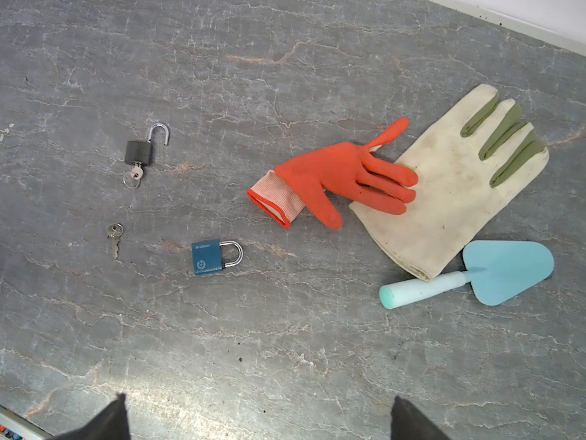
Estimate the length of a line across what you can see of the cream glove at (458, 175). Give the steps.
True size ≈ 25.2 cm
Edge pixels: (383, 250), (521, 114)
Size in pixels = √((521 - 383)² + (250 - 114)²) = 194 px
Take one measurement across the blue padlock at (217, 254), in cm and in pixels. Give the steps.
True size ≈ 3.6 cm
Edge pixels: (215, 240), (220, 270)
Size in pixels = √((220 - 215)² + (270 - 240)²) = 30 px
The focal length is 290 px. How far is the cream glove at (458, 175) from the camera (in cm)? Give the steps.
Depth = focal length × true size / size in pixels = 290 × 25.2 / 194 = 37.7 cm
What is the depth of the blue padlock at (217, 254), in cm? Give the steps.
Depth = focal length × true size / size in pixels = 290 × 3.6 / 30 = 34.8 cm
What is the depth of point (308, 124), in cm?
39.6
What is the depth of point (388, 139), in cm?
36.4
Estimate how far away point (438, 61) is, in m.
0.407
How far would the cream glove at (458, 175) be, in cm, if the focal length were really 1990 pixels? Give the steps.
Depth = focal length × true size / size in pixels = 1990 × 25.2 / 194 = 258.5 cm
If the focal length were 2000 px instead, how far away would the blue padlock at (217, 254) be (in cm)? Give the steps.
Depth = focal length × true size / size in pixels = 2000 × 3.6 / 30 = 240.0 cm
